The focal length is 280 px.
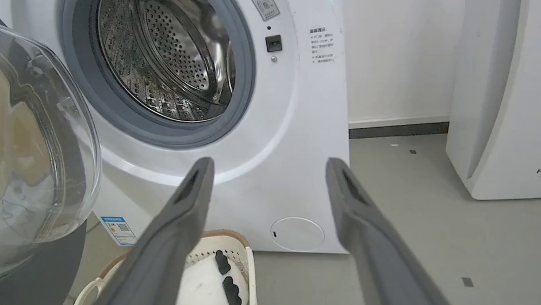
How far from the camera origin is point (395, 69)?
0.876m

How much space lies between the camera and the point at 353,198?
90 millimetres

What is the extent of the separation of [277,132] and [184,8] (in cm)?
45.7

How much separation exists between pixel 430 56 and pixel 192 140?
743 mm

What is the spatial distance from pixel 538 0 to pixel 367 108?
54.7 centimetres

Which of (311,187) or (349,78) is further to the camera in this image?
(349,78)

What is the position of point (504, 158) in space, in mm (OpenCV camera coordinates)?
(507, 13, 609)

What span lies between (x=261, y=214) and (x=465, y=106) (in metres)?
0.555

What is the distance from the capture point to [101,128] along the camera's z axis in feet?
1.785

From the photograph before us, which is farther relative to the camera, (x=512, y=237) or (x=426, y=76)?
(x=426, y=76)

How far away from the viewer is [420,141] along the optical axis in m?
0.957

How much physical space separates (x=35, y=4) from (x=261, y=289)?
669 millimetres

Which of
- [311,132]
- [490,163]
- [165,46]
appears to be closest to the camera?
[311,132]

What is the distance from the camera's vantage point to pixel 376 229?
0.257 feet

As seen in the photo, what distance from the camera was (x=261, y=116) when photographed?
0.475 metres

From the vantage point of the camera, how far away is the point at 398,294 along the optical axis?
2.49 inches

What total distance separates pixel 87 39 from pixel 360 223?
22.66 inches

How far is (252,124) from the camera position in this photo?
0.487 meters

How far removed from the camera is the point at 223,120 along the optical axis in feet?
1.605

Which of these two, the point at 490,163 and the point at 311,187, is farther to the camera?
the point at 490,163

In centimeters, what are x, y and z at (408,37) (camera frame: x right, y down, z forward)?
(40.1, -33.7, 82.0)

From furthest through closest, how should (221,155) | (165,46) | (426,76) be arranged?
(426,76) → (165,46) → (221,155)

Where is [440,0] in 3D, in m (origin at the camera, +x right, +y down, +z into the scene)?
(0.461, -0.414, 0.758)
